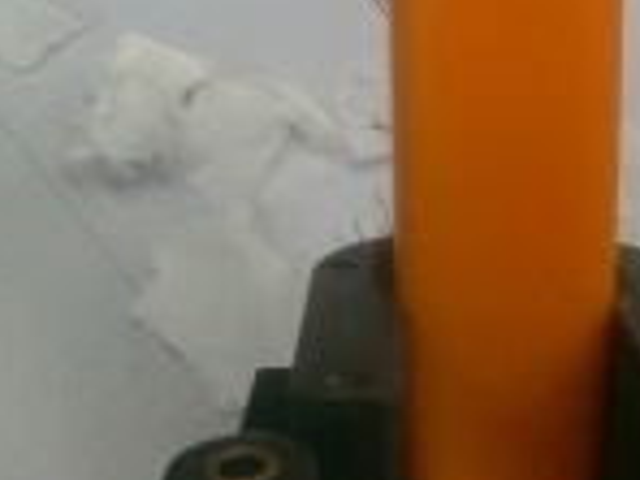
Prompt: Tell me the distance from the viewpoint to the spot at pixel [149, 365]. Report lengths in mm. Answer in JSON.
Response: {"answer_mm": 235}

Prompt: Quick one: depth of the spot at pixel [585, 175] (mm)? Answer in JSON.
Response: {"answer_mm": 85}

Prompt: I'd like the distance from the camera to the spot at pixel [564, 15]. Report lengths in mm. Answer in JSON.
Response: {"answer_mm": 82}

